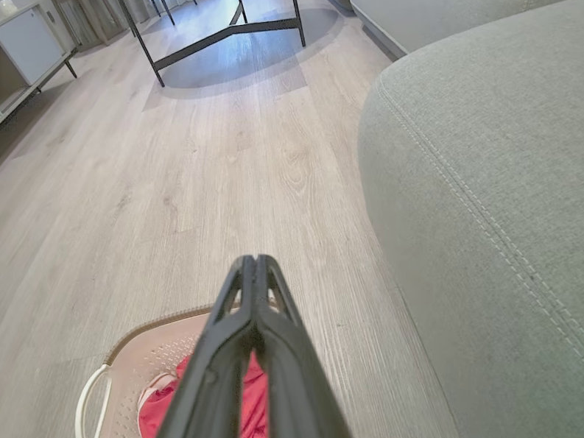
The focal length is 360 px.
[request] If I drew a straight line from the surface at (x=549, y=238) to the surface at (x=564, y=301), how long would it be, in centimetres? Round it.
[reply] 4 cm.
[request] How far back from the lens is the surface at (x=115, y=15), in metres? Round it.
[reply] 3.07 m.
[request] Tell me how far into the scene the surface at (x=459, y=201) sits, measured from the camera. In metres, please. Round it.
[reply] 0.32 m.
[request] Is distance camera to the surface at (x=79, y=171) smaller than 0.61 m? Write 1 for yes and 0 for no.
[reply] 0
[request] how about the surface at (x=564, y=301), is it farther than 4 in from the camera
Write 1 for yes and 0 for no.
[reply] 1
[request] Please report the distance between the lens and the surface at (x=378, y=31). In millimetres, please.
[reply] 1227 mm.
